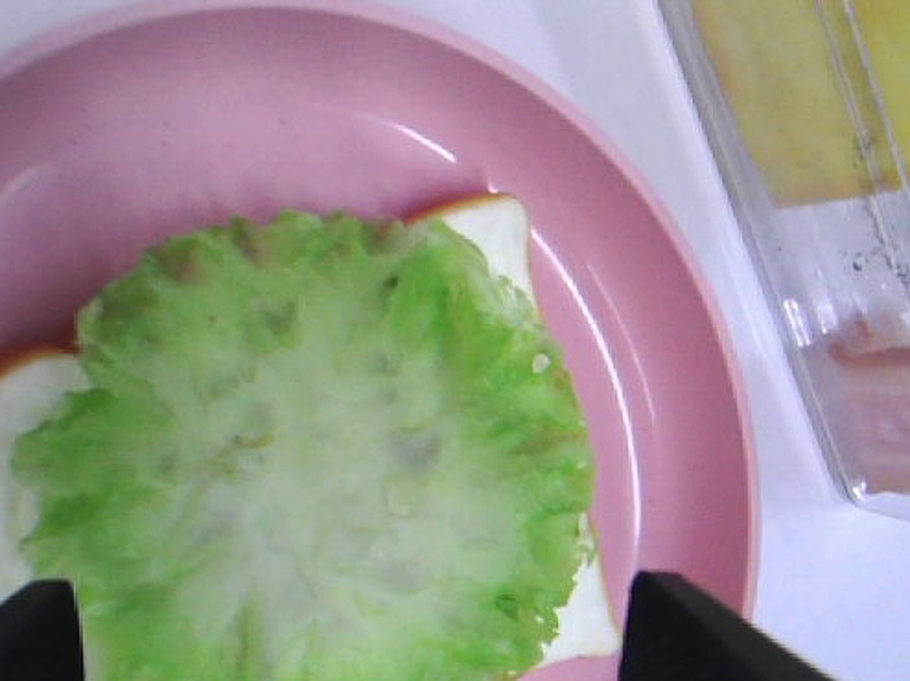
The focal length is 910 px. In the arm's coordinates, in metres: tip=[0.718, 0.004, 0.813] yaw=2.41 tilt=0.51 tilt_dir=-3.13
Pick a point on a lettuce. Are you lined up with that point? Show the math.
Lettuce: pixel (314, 479)
Where the gripper would land: (234, 561)
Error right in the picture ~ 0.015 m
Error up in the picture ~ 0.015 m
Picture right, in the arm's axes = (cos(yaw), sin(yaw)) = (cos(2.41), sin(2.41)) = (-0.744, 0.668)
Picture up, in the arm's axes = (-sin(yaw), cos(yaw)) = (-0.668, -0.744)
Move = error right * picture right + error up * picture up = 0.015 * (-0.744, 0.668) + 0.015 * (-0.668, -0.744) = (-0.021, -0.001) m
Goal = tip + move = (0.718, 0.004) + (-0.021, -0.001) = (0.697, 0.003) m
Length of the move = sqrt((-0.021)**2 + (-0.001)**2) = 0.021 m
Lined up (within 0.02 m)? 0.021 >= 0.02, so no
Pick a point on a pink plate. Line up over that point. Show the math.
Pink plate: pixel (142, 124)
Where the gripper would land: (234, 561)
Error right in the picture ~ -0.015 m
Error up in the picture ~ 0.083 m
Picture right, in the arm's axes = (cos(yaw), sin(yaw)) = (cos(2.41), sin(2.41)) = (-0.744, 0.668)
Picture up, in the arm's axes = (-sin(yaw), cos(yaw)) = (-0.668, -0.744)
Move = error right * picture right + error up * picture up = -0.015 * (-0.744, 0.668) + 0.083 * (-0.668, -0.744) = (-0.044, -0.072) m
Goal = tip + move = (0.718, 0.004) + (-0.044, -0.072) = (0.674, -0.068) m
Length of the move = sqrt((-0.044)**2 + (-0.072)**2) = 0.084 m
Lined up before the move (within 0.02 m)? 0.084 >= 0.02, so no
